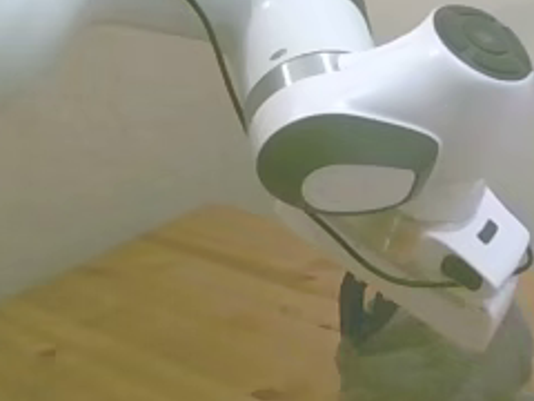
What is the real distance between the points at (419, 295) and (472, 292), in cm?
5.8
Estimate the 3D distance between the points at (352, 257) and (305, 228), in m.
0.044
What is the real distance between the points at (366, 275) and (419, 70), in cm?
23.3
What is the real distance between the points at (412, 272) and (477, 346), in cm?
7.4
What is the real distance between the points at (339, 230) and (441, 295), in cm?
9.2
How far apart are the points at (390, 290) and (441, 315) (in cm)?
4.4
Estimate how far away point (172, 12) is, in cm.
55.2
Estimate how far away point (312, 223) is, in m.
0.688
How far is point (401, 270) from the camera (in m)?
0.660
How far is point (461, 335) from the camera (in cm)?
66.0
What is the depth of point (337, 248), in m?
0.687
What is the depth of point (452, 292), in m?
0.646
